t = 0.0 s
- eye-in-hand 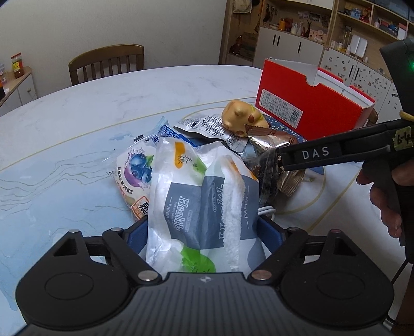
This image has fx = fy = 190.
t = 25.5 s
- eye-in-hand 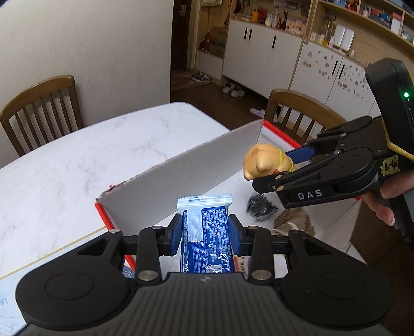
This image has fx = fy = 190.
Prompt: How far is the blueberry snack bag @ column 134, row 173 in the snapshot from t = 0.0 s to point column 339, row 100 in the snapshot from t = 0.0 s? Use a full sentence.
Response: Measured point to point, the blueberry snack bag @ column 134, row 173 in the snapshot from t = 0.0 s and point column 339, row 100 in the snapshot from t = 0.0 s are 30.3 centimetres apart.

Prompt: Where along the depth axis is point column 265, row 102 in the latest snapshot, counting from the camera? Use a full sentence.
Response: The camera is separated from point column 265, row 102 in the latest snapshot by 221.5 centimetres.

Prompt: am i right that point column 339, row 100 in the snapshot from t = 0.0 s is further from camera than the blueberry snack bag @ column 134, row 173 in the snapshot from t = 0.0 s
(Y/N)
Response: Y.

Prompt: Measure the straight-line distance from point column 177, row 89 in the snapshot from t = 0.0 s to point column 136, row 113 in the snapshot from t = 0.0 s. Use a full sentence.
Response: Point column 177, row 89 in the snapshot from t = 0.0 s and point column 136, row 113 in the snapshot from t = 0.0 s sit about 14.2 centimetres from each other.

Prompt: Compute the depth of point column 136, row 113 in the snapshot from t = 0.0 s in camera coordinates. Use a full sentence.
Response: From the lens, point column 136, row 113 in the snapshot from t = 0.0 s is about 31.8 centimetres away.

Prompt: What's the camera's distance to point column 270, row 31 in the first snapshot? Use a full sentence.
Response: The z-distance from the camera to point column 270, row 31 in the first snapshot is 190.8 centimetres.

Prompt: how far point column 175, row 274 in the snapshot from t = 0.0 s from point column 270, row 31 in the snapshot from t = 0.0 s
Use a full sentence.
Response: The vector from point column 175, row 274 in the snapshot from t = 0.0 s to point column 270, row 31 in the snapshot from t = 0.0 s has a length of 275.2 centimetres.

